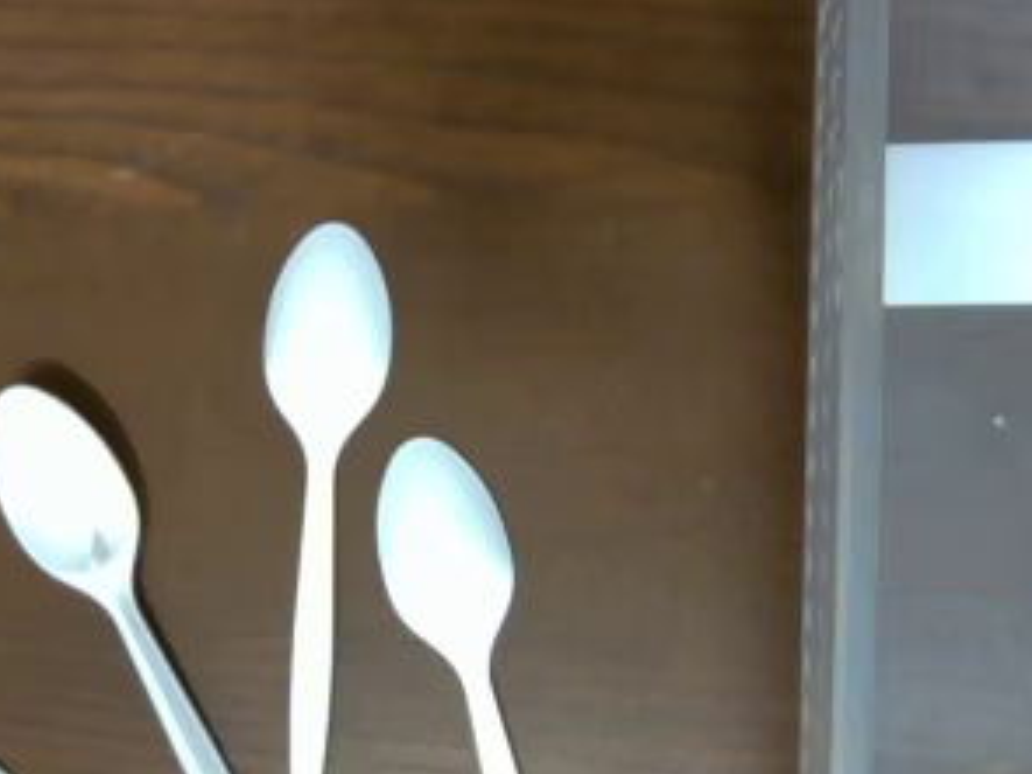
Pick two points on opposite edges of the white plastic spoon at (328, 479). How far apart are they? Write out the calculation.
Real span ~ 13.8 cm
Endpoints: (328, 225), (328, 698)
Apparent span = 698 - 225 = 473 px
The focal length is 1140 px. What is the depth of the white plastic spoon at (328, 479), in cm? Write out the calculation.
Depth = focal length * real span / apparent span = 1140 * 13.8 / 473 = 33.3 cm
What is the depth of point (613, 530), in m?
0.325
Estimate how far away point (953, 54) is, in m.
0.314
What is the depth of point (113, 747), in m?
0.340
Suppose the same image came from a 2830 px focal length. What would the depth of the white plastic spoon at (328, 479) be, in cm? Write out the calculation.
Depth = focal length * real span / apparent span = 2830 * 13.8 / 473 = 82.6 cm
